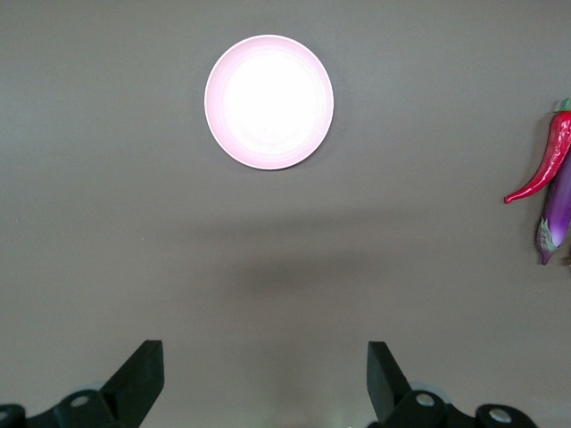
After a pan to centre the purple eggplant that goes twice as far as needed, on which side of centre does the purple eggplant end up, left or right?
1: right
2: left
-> 2
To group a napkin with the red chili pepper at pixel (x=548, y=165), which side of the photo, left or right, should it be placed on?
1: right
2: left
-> 1
